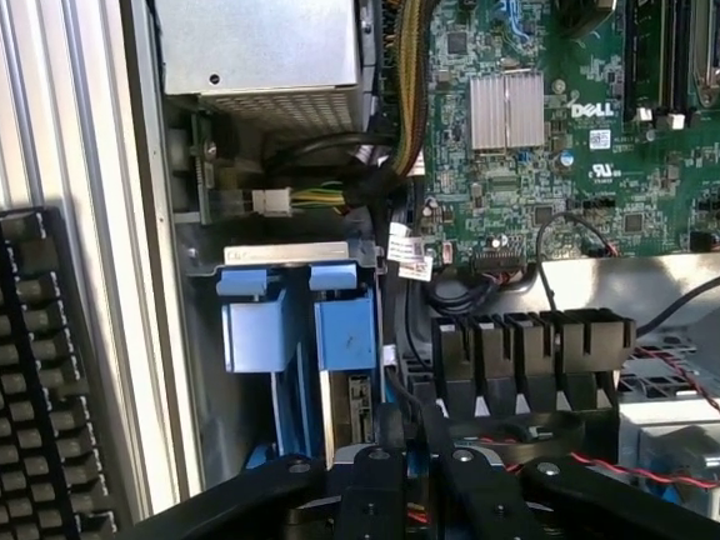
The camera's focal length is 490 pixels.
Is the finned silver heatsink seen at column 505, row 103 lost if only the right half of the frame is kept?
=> no
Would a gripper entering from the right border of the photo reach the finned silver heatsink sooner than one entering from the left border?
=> yes
